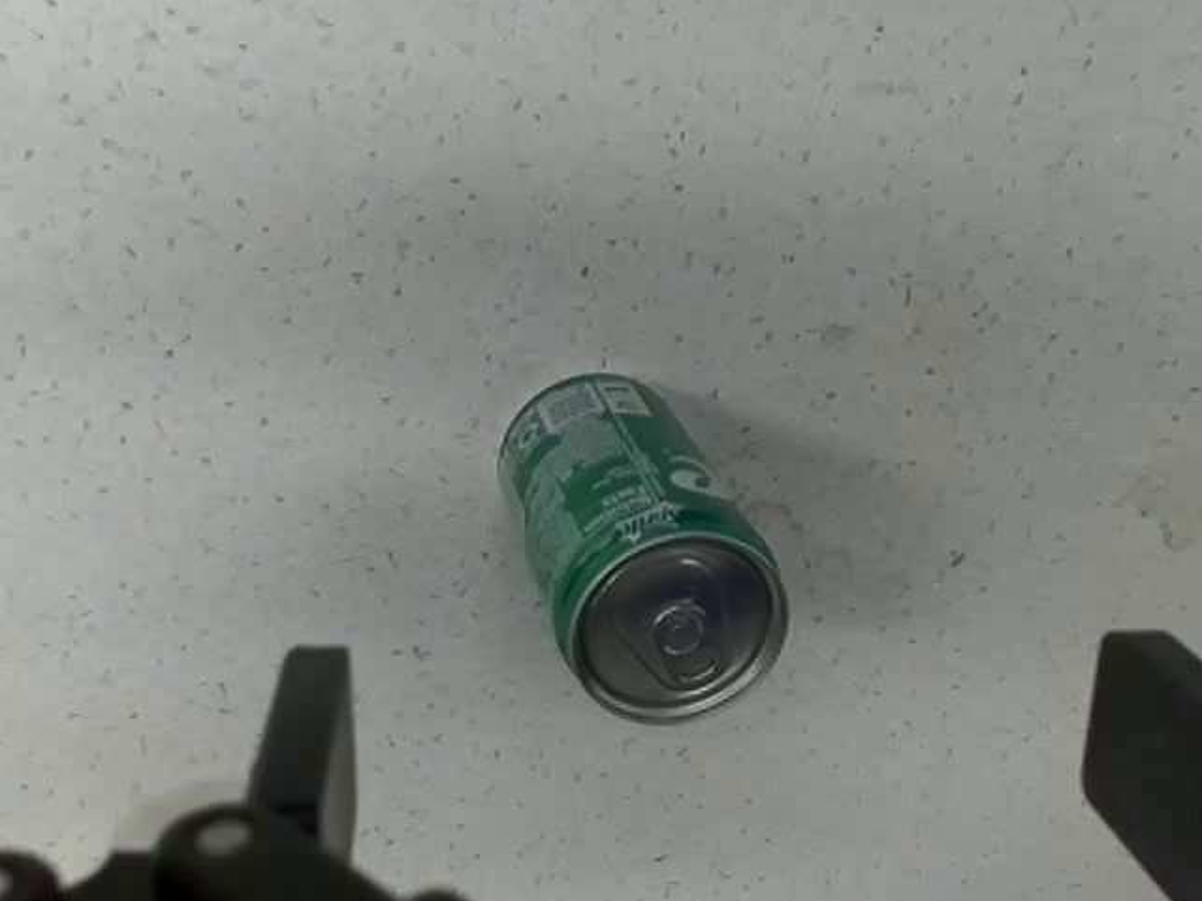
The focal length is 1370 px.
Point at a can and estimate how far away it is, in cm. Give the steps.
Position in the image: (617, 486)
Opposite edges: (547, 609), (719, 487)
Size in the image = √((719 - 547)² + (609 - 487)²) = 211 px
Physical size ≈ 5.1 cm
Distance = focal length × physical size / size in the image = 1370 × 5.1 / 211 = 33.1 cm
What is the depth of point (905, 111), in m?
0.384
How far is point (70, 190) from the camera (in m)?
0.362
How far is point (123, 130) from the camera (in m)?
0.357
